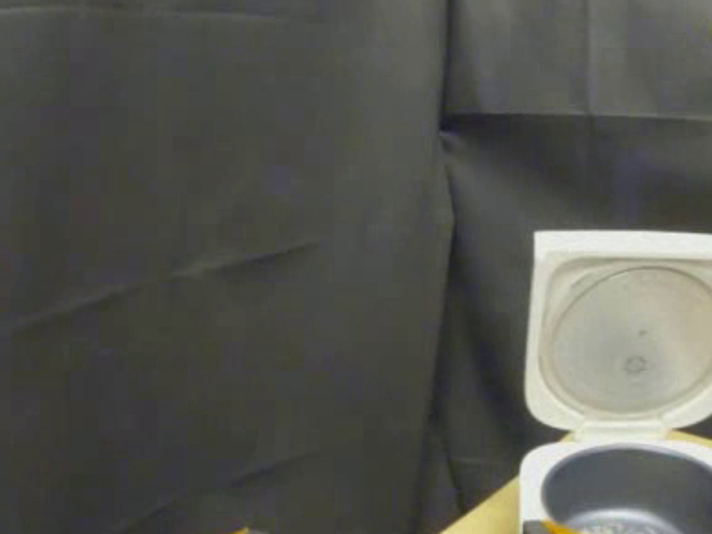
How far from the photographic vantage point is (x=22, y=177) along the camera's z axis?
626mm

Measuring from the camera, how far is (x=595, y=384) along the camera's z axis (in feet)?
2.104

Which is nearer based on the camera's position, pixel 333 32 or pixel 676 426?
pixel 676 426

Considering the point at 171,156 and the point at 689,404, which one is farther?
the point at 171,156

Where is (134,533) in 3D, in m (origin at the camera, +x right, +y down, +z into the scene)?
(-0.347, 0.459, 0.765)

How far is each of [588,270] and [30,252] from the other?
65.5 centimetres

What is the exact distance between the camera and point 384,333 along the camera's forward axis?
3.649ft

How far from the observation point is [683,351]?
59.9cm

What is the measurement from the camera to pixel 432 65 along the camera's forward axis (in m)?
1.125

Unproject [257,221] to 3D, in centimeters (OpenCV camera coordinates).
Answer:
(-15.2, -8.0, 88.7)

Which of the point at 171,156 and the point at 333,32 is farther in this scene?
the point at 333,32

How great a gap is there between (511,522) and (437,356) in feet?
1.991

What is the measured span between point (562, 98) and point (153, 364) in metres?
0.891

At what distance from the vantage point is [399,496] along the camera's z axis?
3.913 ft

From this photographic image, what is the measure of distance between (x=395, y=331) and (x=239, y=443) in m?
0.398

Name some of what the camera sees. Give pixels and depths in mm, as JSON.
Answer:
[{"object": "open cooker", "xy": [641, 500], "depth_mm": 615}]

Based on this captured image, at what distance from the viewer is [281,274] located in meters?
0.930

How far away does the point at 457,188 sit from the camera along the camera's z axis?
47.72 inches
